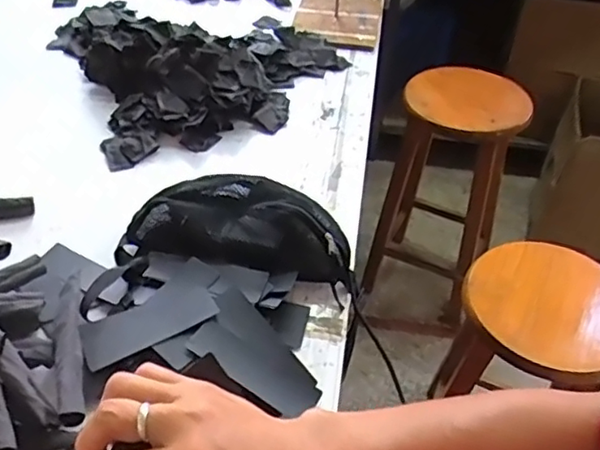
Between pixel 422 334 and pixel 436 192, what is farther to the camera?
pixel 436 192

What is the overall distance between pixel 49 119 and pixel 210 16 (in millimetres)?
528

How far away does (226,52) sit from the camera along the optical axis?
1.008m

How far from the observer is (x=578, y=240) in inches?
71.84

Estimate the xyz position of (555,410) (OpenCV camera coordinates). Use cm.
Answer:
(17.1, 12.4, 41.4)

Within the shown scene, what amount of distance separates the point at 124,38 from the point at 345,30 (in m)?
0.476

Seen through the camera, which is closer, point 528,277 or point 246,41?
point 528,277

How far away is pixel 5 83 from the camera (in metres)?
1.139

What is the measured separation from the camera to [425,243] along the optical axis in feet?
6.275

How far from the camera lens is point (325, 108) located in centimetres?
107.3

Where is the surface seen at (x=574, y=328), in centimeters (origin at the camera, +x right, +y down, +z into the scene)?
(48.2, 18.2, 109.1)

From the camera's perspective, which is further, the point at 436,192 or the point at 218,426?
the point at 436,192

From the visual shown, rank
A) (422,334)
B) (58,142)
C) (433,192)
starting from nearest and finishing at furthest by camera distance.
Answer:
(58,142), (422,334), (433,192)

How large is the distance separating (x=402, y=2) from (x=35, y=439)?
176.3cm

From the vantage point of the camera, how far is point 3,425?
0.531 metres

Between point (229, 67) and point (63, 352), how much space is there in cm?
55.6

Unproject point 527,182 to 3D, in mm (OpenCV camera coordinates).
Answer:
(839, -158, 2286)

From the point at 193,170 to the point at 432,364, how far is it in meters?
1.024

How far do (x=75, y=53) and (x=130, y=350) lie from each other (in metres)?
0.738

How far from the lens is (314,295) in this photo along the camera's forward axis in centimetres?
74.6

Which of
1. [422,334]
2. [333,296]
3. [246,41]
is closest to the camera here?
[333,296]

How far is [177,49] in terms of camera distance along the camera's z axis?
100.5cm

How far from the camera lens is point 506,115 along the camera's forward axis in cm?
142.9
